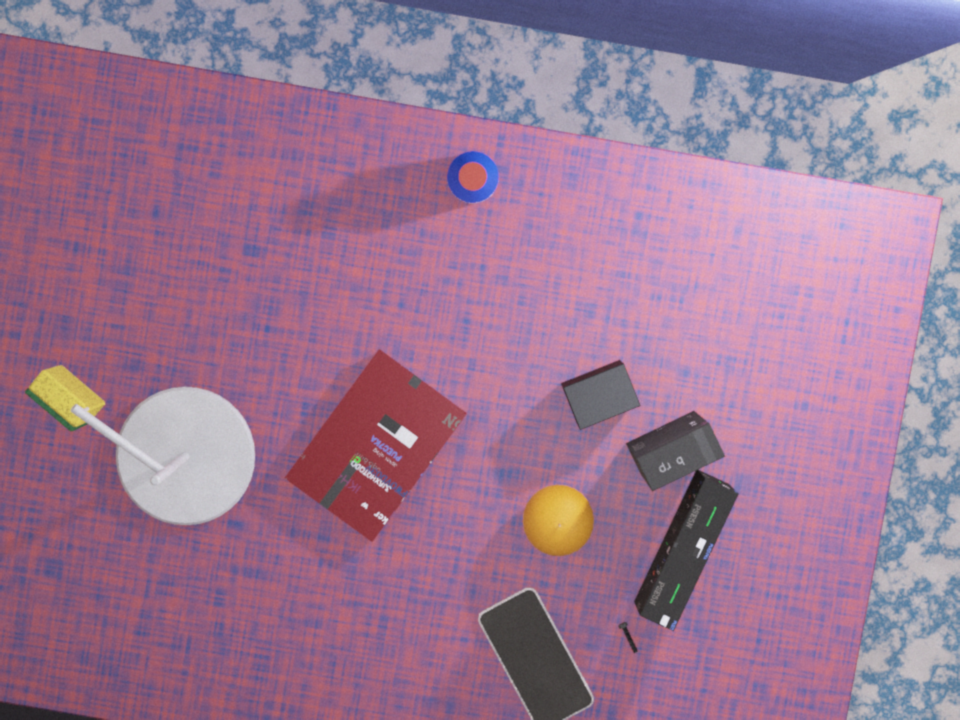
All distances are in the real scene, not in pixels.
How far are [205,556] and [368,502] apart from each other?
0.20m

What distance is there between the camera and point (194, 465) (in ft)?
8.47

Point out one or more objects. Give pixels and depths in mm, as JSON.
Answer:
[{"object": "box", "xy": [675, 450], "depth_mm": 2421}]

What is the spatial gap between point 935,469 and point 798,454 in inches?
38.88

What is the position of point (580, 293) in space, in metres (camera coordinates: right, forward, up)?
(0.112, 2.586, 0.074)

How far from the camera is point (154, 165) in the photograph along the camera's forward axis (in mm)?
2576

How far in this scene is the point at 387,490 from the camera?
2.57 metres

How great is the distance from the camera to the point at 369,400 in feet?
8.41

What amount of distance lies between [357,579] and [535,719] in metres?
0.26

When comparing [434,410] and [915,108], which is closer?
[434,410]

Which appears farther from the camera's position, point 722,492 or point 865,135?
point 865,135

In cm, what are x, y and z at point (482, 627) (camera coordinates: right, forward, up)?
(0.3, 259.9, -30.0)

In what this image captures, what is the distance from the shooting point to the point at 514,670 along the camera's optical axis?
8.535 ft

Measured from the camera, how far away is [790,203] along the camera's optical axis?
258.0 cm

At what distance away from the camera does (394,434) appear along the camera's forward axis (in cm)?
256.7

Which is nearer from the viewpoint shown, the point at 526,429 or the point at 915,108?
the point at 526,429

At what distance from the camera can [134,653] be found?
8.554 feet

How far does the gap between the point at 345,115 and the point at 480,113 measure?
93.4 cm
